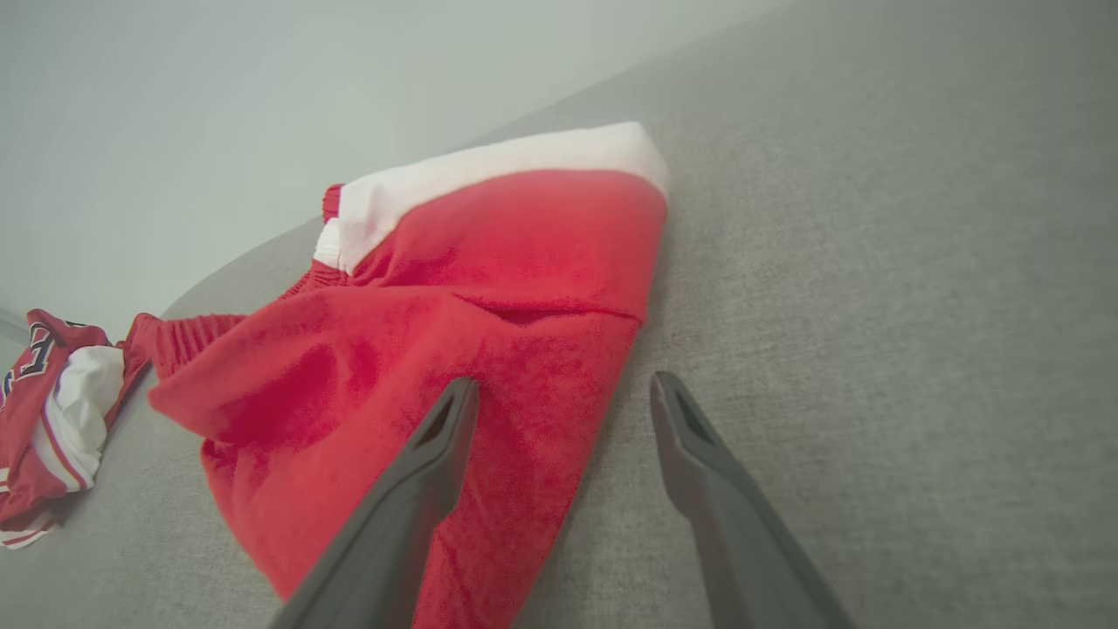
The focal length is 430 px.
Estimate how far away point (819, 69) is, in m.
0.176
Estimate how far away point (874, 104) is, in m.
0.149
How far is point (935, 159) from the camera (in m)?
0.124
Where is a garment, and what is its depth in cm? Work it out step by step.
Pixel: (489, 287)
Opposite edges: (239, 543), (663, 227)
Size in pixels = √((663 − 239)² + (543 − 227)²) = 529 px
Actual size ≈ 15.5 cm
Depth = focal length × actual size ÷ size in pixels = 430 × 15.5 ÷ 529 = 12.6 cm
